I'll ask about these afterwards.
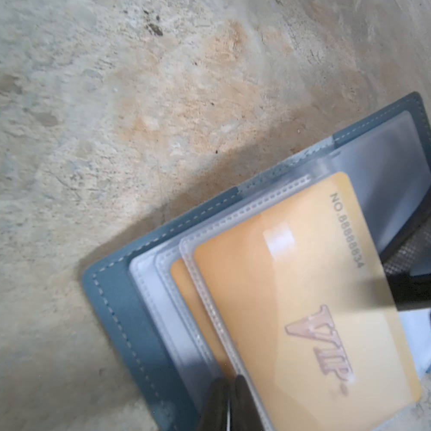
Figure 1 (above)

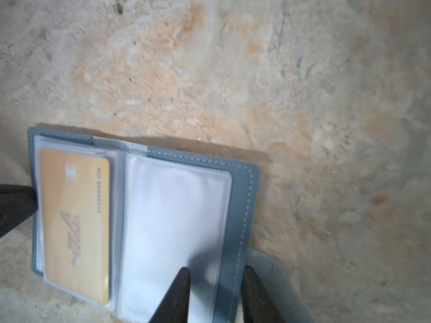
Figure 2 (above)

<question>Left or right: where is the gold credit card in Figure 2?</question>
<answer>left</answer>
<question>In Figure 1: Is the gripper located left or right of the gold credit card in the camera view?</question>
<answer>left</answer>
